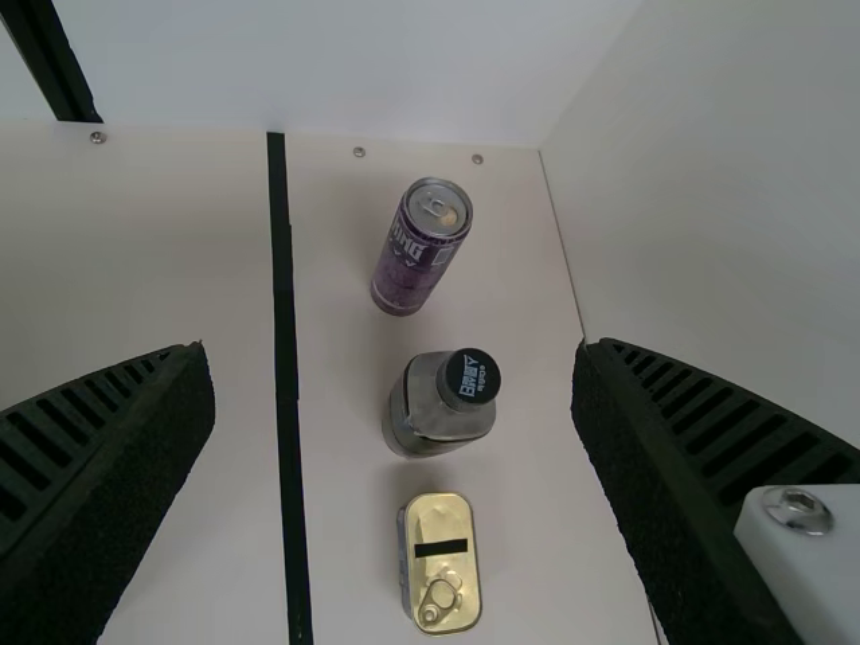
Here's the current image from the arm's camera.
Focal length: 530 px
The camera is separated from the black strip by 487 mm.
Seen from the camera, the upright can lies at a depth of 414 mm.
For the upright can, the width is 55 mm.
